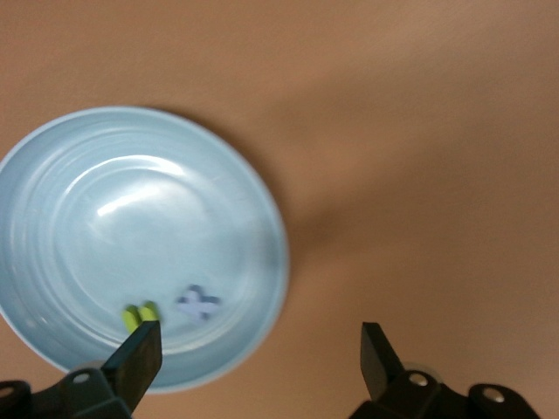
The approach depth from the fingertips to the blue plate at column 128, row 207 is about 7.4 centimeters.
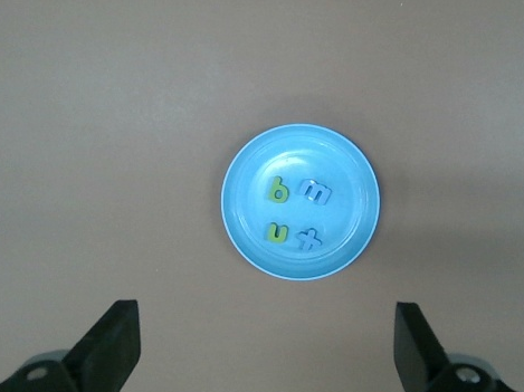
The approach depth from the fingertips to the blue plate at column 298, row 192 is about 40.2 centimeters.
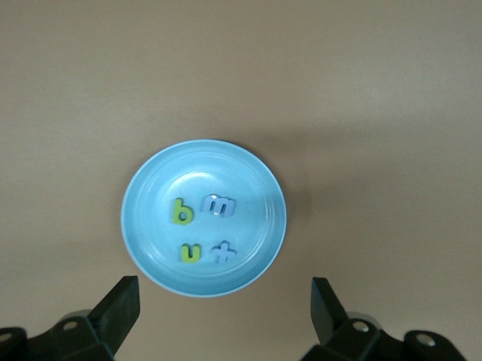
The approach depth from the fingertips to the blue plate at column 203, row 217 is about 21.4 centimeters.
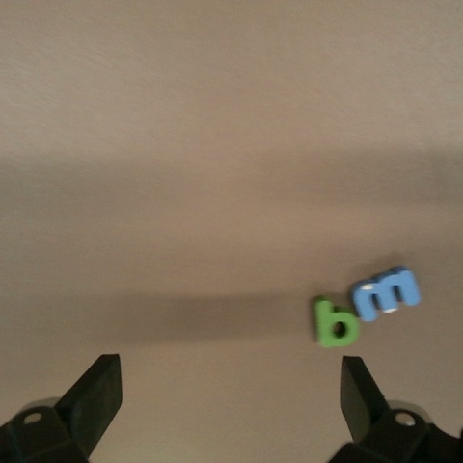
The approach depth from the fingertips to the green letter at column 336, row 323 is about 7.0 centimeters.
